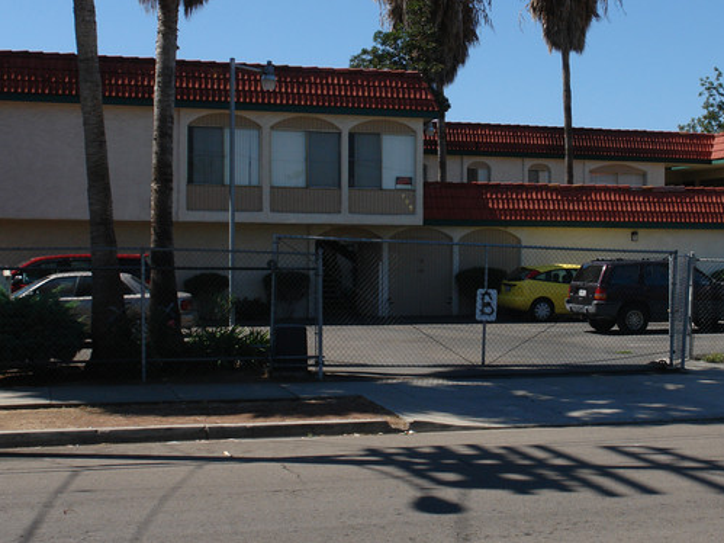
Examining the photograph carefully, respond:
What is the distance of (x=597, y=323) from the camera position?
78.8 feet

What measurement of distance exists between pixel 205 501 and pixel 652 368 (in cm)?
1018

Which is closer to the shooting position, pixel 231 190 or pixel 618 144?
pixel 231 190

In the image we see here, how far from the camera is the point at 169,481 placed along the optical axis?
981cm

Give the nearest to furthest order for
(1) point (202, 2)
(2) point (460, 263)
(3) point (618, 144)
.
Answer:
(1) point (202, 2)
(2) point (460, 263)
(3) point (618, 144)

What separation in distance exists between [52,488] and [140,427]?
2.77 metres

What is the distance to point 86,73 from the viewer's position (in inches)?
628

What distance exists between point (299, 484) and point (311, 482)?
0.37 ft

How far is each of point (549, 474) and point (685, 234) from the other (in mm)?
25562

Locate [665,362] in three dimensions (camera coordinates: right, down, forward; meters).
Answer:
(4.82, 1.45, 17.85)

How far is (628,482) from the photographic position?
9.34 meters

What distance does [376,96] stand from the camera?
3054 cm

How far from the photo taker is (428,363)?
17610mm

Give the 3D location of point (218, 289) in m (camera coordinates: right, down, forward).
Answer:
(-3.36, 0.42, 27.94)

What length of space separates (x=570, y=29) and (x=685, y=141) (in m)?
9.61

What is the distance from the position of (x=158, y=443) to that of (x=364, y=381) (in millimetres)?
4481

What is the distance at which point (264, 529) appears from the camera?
313 inches

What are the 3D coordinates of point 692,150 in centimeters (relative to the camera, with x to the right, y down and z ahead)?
(1267, -464, 4262)

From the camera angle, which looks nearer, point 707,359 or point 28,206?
point 707,359

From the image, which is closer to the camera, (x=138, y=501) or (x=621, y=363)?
(x=138, y=501)

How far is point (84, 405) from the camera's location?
535 inches

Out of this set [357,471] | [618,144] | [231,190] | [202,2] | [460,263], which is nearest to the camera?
[357,471]

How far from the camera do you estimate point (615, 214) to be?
3302cm
